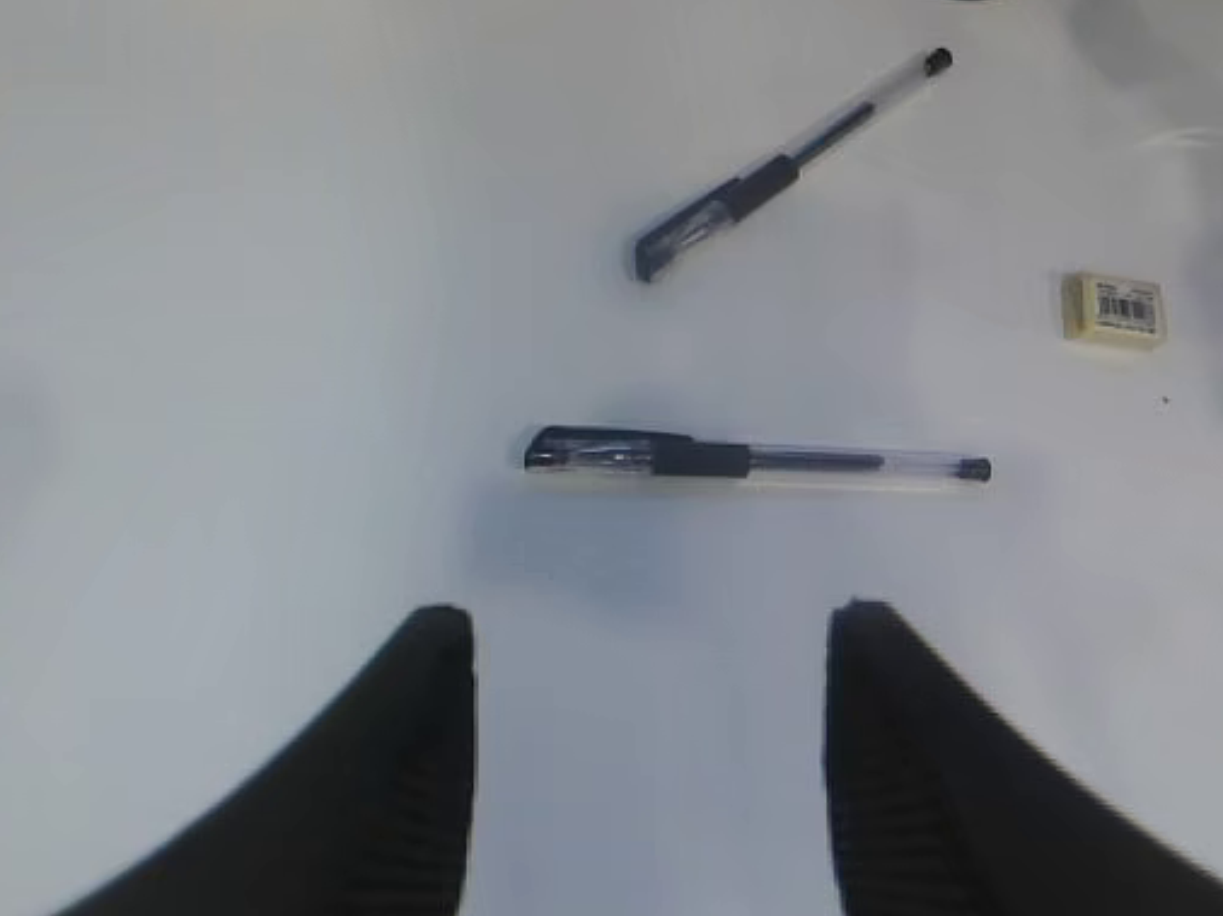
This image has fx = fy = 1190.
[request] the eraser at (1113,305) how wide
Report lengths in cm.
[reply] The eraser at (1113,305): about 2.4 cm.
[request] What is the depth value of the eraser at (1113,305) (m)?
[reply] Looks like 0.405 m.
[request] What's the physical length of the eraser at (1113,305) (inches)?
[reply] It comes to about 1.4 in.
